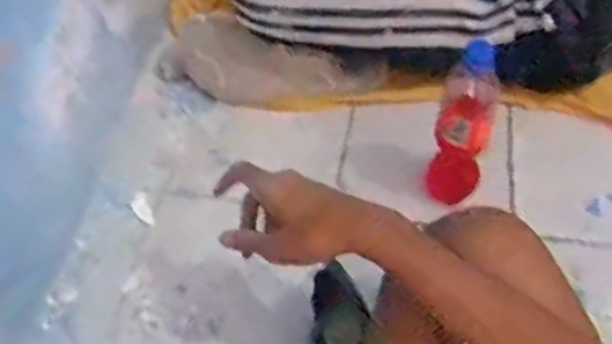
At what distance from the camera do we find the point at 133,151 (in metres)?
0.834

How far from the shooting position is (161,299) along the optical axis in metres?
0.728

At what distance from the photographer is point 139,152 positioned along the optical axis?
835 millimetres

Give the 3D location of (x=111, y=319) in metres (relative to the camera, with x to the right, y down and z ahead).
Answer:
(-0.192, 0.143, 0.708)

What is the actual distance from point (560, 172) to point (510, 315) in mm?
349

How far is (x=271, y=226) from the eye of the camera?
1.880ft

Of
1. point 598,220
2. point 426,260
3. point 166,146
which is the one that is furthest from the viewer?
point 166,146

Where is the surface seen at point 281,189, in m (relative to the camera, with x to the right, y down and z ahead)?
(-0.019, 0.012, 0.560)

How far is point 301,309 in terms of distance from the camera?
0.705 metres

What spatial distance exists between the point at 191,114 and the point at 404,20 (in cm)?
29.7

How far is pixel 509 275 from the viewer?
0.531 m

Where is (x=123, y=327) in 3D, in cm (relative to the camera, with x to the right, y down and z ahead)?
(-18.0, 15.0, 70.4)

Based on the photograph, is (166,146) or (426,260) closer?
(426,260)

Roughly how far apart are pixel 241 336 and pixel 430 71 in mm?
375

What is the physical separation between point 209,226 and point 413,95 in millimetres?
298

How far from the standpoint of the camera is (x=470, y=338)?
535mm

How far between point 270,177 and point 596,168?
0.449 metres

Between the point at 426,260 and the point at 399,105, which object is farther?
the point at 399,105

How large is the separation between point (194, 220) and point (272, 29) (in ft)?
0.767

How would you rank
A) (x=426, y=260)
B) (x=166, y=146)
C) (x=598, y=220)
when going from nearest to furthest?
(x=426, y=260)
(x=598, y=220)
(x=166, y=146)

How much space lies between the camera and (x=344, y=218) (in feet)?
1.824

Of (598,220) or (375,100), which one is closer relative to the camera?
(598,220)

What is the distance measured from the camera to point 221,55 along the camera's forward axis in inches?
33.33
